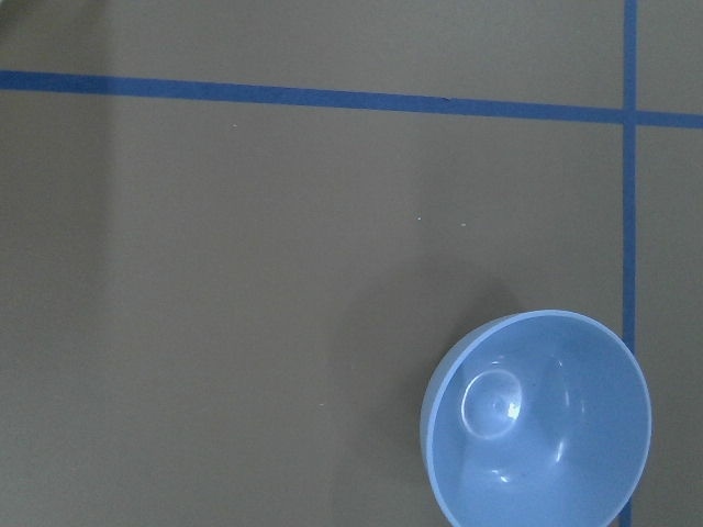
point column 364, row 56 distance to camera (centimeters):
30
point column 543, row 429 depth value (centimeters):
31
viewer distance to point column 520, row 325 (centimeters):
28
